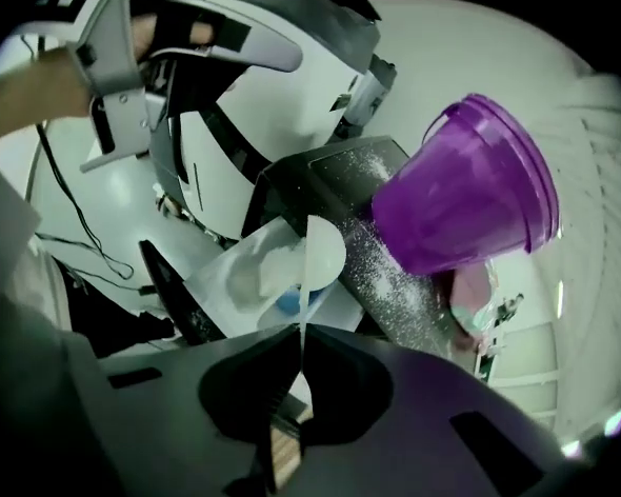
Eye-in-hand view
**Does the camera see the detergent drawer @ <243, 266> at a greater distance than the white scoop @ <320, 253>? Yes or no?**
Yes.

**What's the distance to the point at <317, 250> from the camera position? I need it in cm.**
10.8

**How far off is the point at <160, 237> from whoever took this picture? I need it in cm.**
72.0

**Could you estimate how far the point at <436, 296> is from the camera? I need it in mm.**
199

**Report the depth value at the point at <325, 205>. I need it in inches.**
6.0

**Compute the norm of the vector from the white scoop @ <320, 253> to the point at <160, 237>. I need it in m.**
1.085

